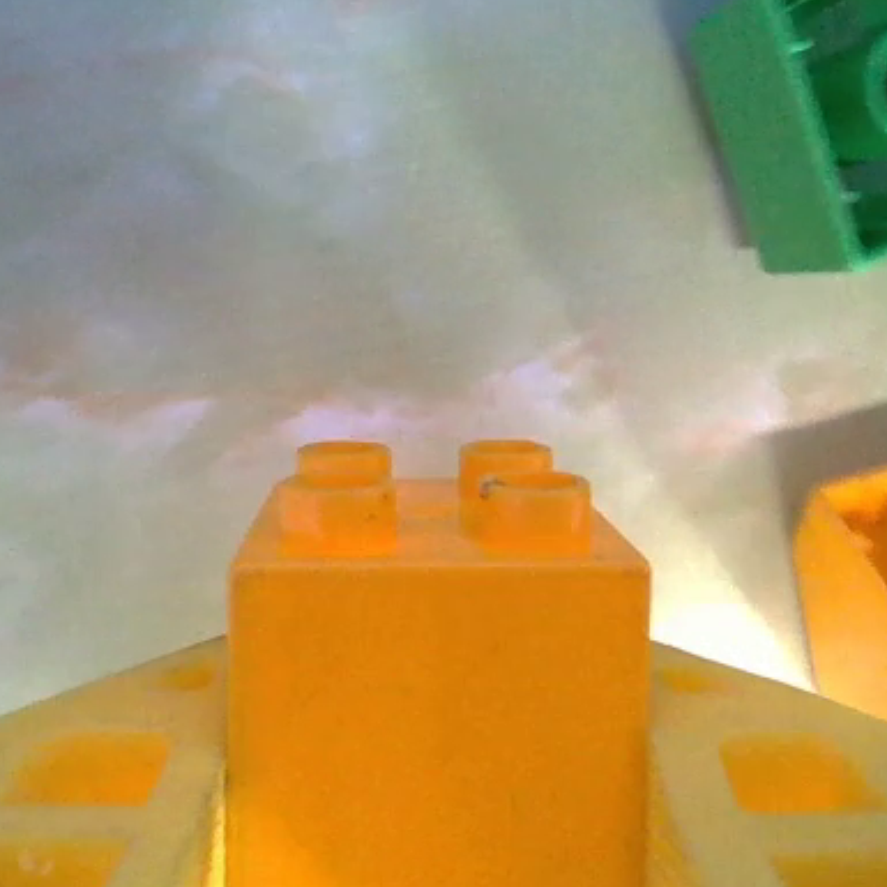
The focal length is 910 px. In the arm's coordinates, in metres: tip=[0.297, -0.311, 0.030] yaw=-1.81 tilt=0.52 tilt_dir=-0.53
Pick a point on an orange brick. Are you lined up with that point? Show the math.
Orange brick: at (438, 646)
Spot straight below the gripper: (434, 627)
Offset right in the picture ≈ -0.004 m
Offset up in the picture ≈ 0.007 m, ignoring height (the point only appears below the landing spot because of the viewpoint)
Picture right, in the arm's axes = (cos(yaw), sin(yaw)) = (cos(-1.81), sin(-1.81)) = (-0.237, -0.972)
Picture up, in the arm's axes = (-sin(yaw), cos(yaw)) = (0.972, -0.237)
Move = offset right × picture right + offset up × picture up = -0.004 × (-0.237, -0.972) + 0.007 × (0.972, -0.237) = (0.008, 0.002) m
New position = tip + move = (0.297, -0.311) + (0.008, 0.002) = (0.305, -0.309) m
Length of the move = √(0.008² + 0.002²) = 0.008 m
Lined up (within 0.02 m)? 0.008 < 0.02, so yes
